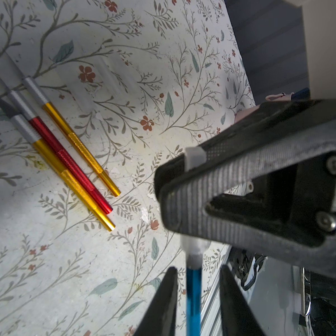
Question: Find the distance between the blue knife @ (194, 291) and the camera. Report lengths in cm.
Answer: 8.0 cm.

